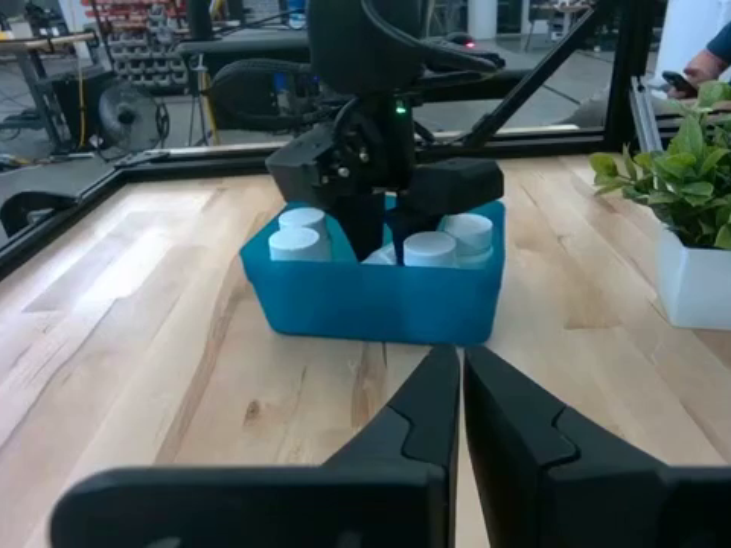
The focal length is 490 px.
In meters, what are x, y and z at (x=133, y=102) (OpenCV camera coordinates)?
(-1.367, -1.018, 3.077)

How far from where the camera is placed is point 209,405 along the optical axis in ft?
0.95

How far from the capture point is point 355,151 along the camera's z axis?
318mm

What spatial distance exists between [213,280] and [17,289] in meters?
0.16

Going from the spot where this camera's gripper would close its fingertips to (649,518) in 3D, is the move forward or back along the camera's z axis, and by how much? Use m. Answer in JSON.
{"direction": "back", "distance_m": 0.074}

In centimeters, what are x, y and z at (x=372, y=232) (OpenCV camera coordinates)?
(0.6, -3.0, 35.2)

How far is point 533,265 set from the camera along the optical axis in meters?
0.39

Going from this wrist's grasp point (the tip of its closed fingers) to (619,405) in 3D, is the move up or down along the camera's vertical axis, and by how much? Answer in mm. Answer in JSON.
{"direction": "down", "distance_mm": 54}

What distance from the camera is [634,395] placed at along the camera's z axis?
0.27m

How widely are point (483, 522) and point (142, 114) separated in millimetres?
3393

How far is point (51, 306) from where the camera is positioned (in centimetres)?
39.1

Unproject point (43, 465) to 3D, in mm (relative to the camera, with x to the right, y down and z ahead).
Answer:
(-163, 98, 266)

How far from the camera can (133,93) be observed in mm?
3071

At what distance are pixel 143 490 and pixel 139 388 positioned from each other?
0.999 ft

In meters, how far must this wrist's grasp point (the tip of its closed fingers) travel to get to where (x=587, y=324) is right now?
0.25

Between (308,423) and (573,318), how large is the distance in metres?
0.19

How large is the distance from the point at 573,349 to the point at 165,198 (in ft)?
1.50

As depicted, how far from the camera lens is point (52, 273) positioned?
1.432ft

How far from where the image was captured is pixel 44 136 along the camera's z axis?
3.26m

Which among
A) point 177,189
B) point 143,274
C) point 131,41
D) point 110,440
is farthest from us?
point 131,41

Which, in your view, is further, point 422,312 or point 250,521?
point 422,312

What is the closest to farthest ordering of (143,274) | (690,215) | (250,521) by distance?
1. (250,521)
2. (690,215)
3. (143,274)

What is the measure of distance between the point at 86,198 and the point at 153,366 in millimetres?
357

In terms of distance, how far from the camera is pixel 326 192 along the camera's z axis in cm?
32.7

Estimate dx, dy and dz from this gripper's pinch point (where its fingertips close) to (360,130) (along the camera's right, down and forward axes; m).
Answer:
(-0.024, -0.111, 0.207)

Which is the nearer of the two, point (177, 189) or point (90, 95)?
point (177, 189)
